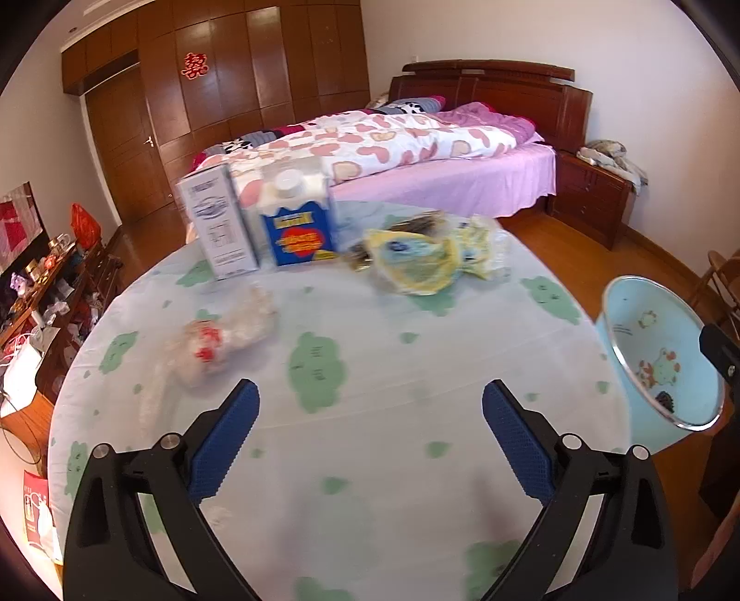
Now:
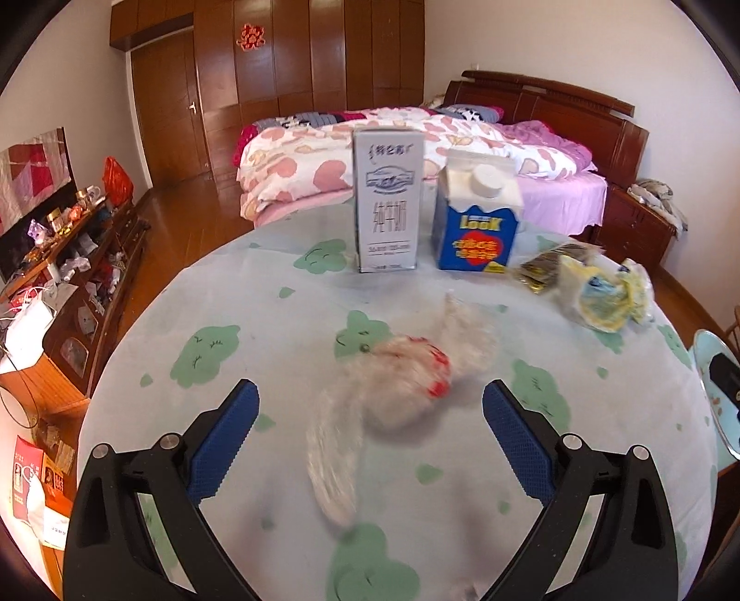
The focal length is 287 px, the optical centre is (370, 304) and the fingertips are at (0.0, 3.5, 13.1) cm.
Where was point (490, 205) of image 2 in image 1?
[295, 203]
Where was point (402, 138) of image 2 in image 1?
[210, 175]
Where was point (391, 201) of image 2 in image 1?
[219, 222]
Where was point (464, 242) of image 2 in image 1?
[285, 240]
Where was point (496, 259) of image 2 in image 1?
[323, 247]
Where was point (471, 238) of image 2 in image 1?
[291, 235]
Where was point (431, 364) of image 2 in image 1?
[200, 336]
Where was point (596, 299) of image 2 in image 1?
[408, 264]
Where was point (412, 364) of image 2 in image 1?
[191, 338]
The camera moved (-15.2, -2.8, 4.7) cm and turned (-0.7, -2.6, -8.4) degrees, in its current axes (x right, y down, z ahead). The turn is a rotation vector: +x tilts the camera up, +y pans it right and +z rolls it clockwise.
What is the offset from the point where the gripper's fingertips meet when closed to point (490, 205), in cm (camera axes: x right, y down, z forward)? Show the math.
Same point in image 1: (295, 203)
Lens distortion: too large to triangulate
Depth ≈ 22.3 cm
Right of the camera ≈ 10.4 cm
Down from the camera ≈ -8.5 cm
From the fingertips = (right, down, depth) − fingertips = (10.4, -8.5, 22.3) − (0.0, 3.5, 13.1) = (10.4, -12.0, 9.2) cm
Would closing now pinch that exact spot? no
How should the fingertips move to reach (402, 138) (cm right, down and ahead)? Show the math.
Same point in image 1: (210, 175)
Lens distortion: too large to triangulate
Depth ≈ 18.6 cm
Right of the camera ≈ 2.4 cm
Down from the camera ≈ -12.3 cm
From the fingertips = (right, down, depth) − fingertips = (2.4, -12.3, 18.6) − (0.0, 3.5, 13.1) = (2.4, -15.8, 5.5) cm
Would closing now pinch that exact spot? no
